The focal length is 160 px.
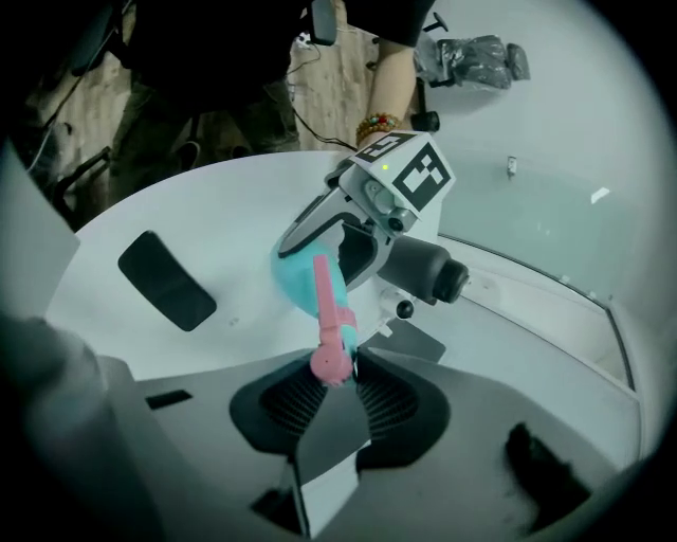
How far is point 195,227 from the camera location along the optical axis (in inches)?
6.49

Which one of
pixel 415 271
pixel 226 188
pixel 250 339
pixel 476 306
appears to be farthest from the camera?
pixel 476 306

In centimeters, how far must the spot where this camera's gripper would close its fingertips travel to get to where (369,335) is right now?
53.7

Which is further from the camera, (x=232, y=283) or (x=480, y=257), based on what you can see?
(x=480, y=257)

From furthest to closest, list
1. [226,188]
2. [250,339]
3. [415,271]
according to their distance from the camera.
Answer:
[415,271]
[250,339]
[226,188]

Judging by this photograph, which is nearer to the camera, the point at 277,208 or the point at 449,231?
the point at 277,208

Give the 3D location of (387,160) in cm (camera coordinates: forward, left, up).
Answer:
(11.6, -3.9, 9.2)

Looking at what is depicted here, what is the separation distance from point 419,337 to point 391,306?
0.201m

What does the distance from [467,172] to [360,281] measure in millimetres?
1881

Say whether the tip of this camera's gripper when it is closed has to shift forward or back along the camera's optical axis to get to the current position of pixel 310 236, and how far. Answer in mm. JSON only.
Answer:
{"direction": "forward", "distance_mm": 52}

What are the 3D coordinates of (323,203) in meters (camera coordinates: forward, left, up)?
(0.149, 0.018, 0.065)

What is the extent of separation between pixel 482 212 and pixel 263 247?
1.882 metres

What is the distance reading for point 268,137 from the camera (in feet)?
1.114

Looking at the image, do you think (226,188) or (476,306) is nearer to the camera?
(226,188)

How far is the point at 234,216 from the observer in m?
0.195

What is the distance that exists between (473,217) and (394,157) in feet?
5.958

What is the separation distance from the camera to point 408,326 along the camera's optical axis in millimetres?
606

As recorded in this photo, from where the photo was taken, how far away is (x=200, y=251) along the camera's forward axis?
7.09 inches

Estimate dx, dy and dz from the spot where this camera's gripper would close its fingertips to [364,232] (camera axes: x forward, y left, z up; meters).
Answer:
(0.089, -0.036, 0.101)

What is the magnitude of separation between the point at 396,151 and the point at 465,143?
1939 millimetres

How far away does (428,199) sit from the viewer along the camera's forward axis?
0.147 meters

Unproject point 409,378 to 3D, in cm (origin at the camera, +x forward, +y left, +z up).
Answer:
(6.5, -3.3, -5.1)

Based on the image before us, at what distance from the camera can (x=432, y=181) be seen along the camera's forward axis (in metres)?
0.134

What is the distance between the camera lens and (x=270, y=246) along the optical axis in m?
0.246

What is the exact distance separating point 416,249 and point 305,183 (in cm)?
27.5

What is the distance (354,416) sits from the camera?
1.171 ft

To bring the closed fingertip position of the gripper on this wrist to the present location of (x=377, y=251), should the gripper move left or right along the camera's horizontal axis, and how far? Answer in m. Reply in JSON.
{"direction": "right", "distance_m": 0.052}
